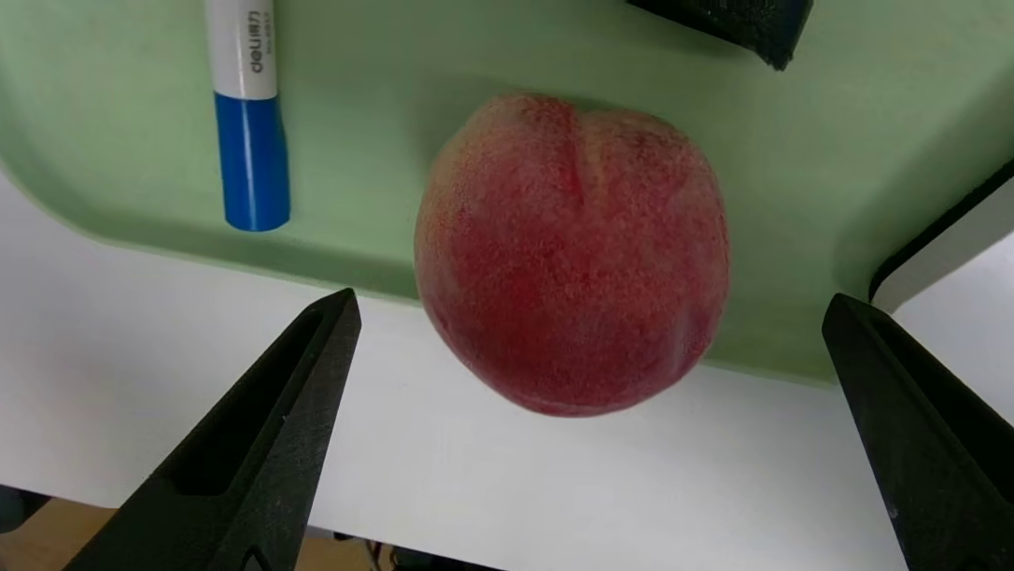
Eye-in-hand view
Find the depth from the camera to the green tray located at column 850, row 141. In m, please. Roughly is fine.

Estimated at 0.15 m.

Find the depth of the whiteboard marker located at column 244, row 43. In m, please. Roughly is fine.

Estimated at 0.15 m.

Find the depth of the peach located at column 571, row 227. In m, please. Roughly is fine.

Estimated at 0.10 m.

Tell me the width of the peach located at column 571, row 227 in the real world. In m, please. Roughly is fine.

That'd be about 0.06 m.

